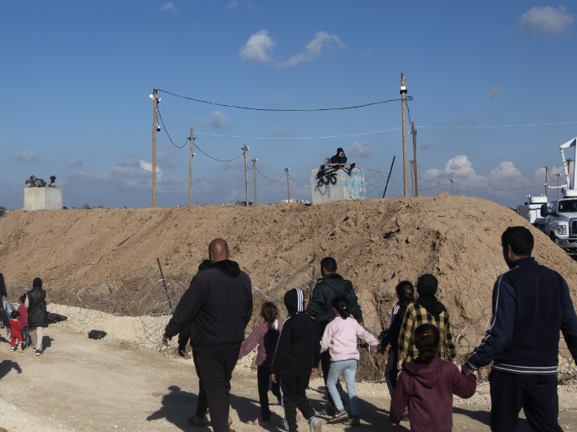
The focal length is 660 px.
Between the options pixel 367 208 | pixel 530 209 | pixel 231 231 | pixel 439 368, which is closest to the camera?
pixel 439 368

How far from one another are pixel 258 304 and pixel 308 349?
6698mm

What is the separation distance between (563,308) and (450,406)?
1126 mm

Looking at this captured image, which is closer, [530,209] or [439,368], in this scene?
[439,368]

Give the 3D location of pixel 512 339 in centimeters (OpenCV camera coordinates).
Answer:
(166, 92, 488)

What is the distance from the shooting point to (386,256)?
13.7 metres

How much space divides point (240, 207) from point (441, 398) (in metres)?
19.4

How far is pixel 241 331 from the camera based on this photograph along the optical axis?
21.1 ft

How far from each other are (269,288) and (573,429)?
316 inches

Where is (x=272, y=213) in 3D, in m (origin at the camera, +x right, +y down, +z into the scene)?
(-0.51, -0.08, 21.51)

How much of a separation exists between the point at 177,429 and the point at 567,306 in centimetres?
453

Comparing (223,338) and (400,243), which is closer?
(223,338)

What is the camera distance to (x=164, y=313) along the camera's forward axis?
45.0ft

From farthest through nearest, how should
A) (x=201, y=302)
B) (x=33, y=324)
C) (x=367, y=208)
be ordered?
(x=367, y=208) > (x=33, y=324) > (x=201, y=302)

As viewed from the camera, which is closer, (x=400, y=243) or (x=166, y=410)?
(x=166, y=410)

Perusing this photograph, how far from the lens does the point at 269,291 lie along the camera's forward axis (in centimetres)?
1363

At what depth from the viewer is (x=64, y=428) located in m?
7.57

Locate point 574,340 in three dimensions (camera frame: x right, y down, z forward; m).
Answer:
(2.17, 0.95, 5.03)

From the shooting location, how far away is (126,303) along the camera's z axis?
18.3m

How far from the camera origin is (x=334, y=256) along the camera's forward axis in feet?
52.8

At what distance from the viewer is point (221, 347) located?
6.23m

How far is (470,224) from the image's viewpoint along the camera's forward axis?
46.2 ft

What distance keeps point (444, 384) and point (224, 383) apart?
2.33 m
